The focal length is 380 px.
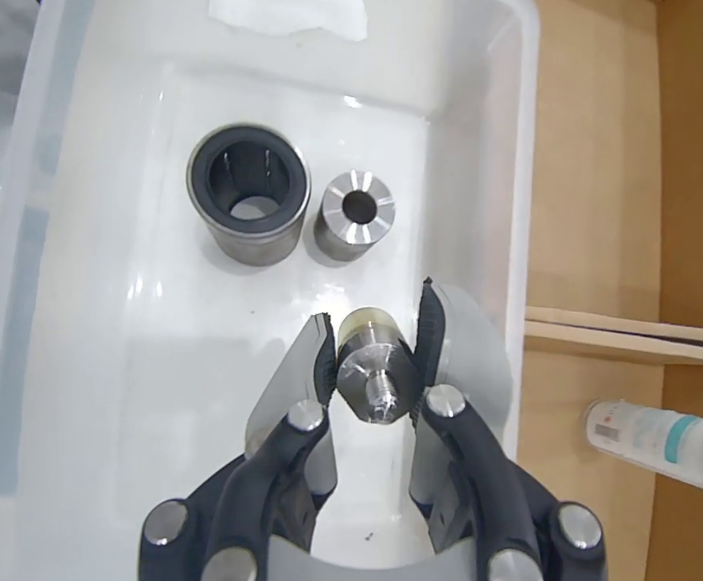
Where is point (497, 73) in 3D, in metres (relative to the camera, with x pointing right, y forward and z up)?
(0.075, 0.192, 0.112)

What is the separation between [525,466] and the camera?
252mm

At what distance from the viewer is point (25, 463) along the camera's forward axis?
205 millimetres

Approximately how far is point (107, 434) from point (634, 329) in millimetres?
306

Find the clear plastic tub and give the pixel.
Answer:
[526, 151]

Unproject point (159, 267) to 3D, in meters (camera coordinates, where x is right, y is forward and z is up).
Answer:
(-0.109, 0.228, 0.013)

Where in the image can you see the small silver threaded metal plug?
(367, 382)

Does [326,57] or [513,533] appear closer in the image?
[513,533]

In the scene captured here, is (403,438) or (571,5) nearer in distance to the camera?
(403,438)

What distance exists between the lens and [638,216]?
0.290 m

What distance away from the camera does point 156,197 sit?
23.2cm

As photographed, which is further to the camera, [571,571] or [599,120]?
[599,120]

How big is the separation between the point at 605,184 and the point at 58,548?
43.7cm

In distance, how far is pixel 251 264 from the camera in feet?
0.757

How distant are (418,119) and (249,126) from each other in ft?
0.445

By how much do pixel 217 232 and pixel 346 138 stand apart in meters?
0.122

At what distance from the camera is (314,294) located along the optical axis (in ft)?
0.795

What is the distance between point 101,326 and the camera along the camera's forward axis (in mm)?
219

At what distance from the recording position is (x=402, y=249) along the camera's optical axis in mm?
256
